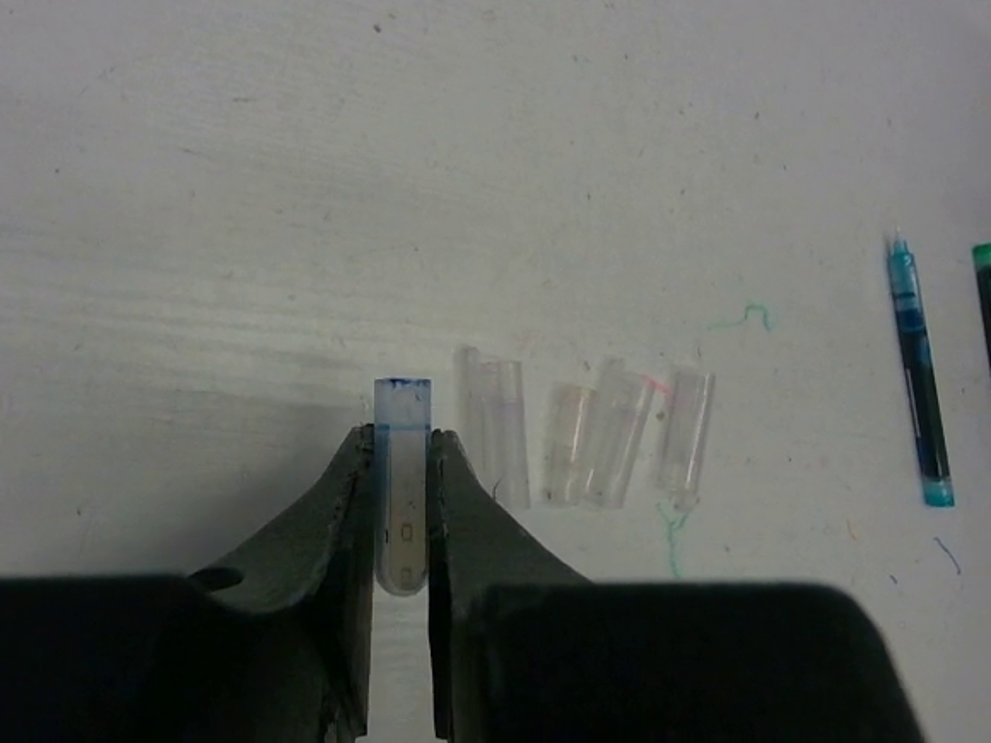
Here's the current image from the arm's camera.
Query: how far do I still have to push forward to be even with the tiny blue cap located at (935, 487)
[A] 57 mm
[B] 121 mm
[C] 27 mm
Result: [A]
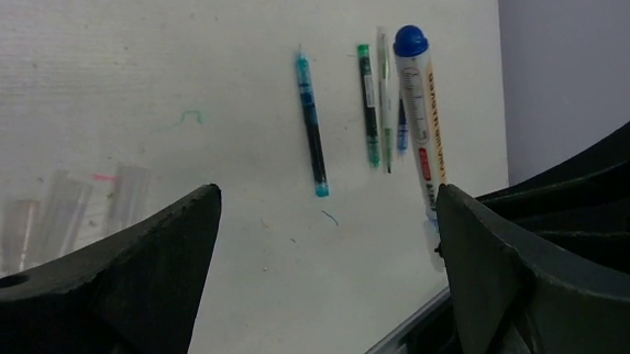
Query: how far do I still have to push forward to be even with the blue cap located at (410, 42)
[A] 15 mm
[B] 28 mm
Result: [B]
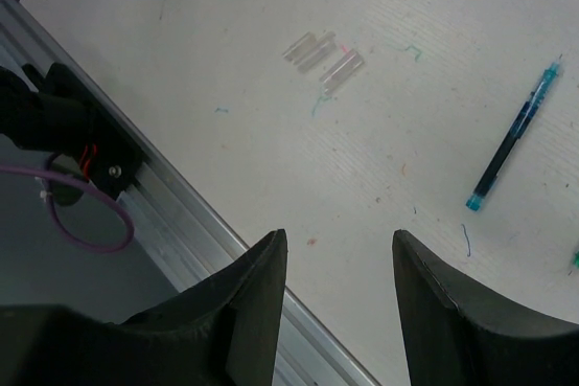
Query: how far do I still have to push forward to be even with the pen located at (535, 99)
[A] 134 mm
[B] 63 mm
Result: [A]
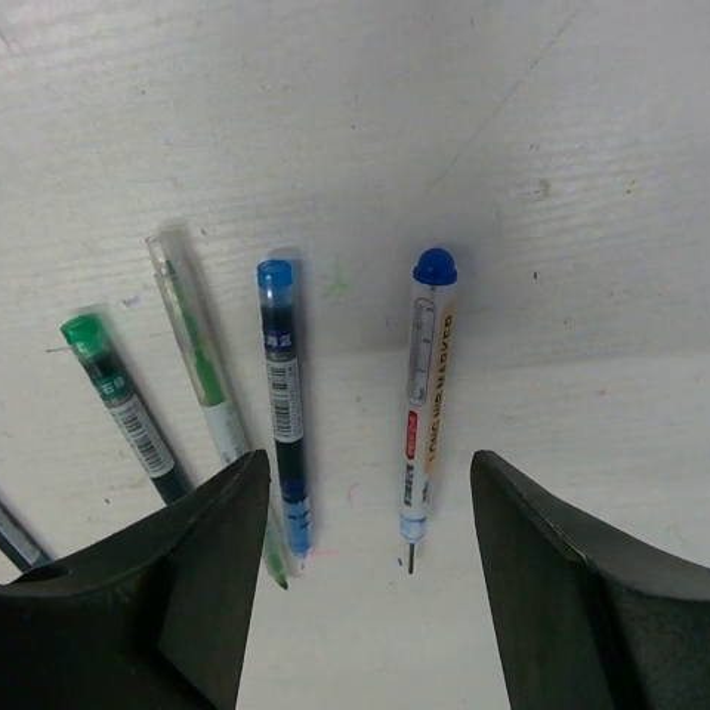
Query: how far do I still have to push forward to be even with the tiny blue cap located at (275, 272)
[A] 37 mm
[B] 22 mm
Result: [A]
